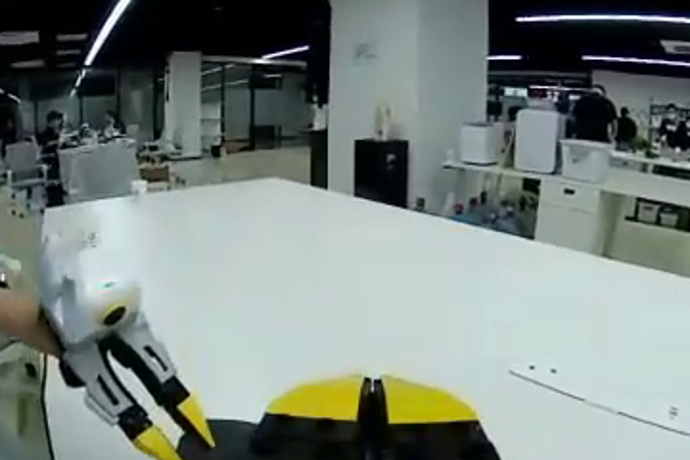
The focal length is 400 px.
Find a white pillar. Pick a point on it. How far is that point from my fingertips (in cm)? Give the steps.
Where the fingertips would meet: pixel (398, 352), depth ≈ 12.8 cm
White pillar: pixel (409, 2), depth ≈ 281.9 cm
Ahead = object depth − fingertip depth = 281.9 − 12.8 = 269.1 cm
Right of the fingertips ≈ 32.0 cm
Down from the fingertips ≈ -145.8 cm
Straight-line distance = √(ahead² + right² + down²) = √(269.1² + 32.0² + (-145.8)²) = 307.7 cm
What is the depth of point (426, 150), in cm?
299.6
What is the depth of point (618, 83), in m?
5.287
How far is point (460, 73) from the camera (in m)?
3.192
